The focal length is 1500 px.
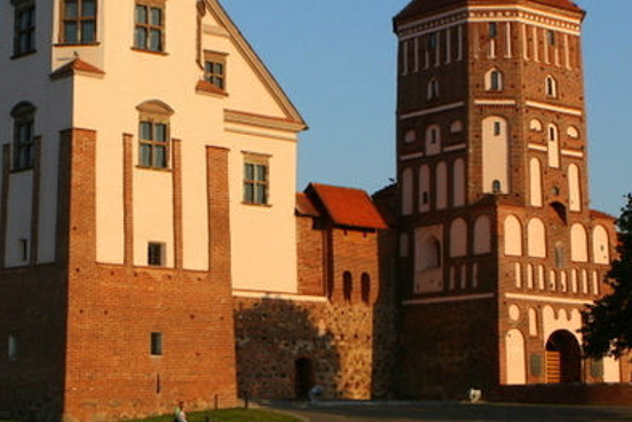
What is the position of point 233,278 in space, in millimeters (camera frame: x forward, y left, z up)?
(57215, 3144, -2564)

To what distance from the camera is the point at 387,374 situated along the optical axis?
67347 millimetres

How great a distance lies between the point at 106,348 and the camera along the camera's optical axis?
46.1m

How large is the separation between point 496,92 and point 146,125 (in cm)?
2412

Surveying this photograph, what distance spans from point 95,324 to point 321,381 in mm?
18532

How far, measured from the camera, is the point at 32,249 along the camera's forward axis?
1864 inches

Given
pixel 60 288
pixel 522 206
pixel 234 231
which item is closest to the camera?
pixel 60 288

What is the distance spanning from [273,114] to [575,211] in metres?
17.6

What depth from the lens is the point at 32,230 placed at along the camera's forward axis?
1868 inches

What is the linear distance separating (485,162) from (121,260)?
83.5 ft

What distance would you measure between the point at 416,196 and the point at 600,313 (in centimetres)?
2009

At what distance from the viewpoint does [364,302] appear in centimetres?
6664

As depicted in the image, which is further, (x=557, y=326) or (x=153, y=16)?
(x=557, y=326)

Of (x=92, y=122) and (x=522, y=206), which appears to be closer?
(x=92, y=122)

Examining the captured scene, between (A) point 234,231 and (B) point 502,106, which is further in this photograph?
(B) point 502,106

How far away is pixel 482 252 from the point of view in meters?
67.0

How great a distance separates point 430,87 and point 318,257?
11297mm

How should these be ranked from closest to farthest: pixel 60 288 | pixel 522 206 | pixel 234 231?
1. pixel 60 288
2. pixel 234 231
3. pixel 522 206

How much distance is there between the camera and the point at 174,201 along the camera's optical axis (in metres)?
48.7

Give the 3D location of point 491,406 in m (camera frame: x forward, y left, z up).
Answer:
(56.12, -6.41, -7.18)

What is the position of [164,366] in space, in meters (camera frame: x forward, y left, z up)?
(47.64, 4.81, -4.95)

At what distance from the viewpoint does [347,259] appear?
66.2 meters

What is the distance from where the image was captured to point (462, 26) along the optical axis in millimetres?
69195
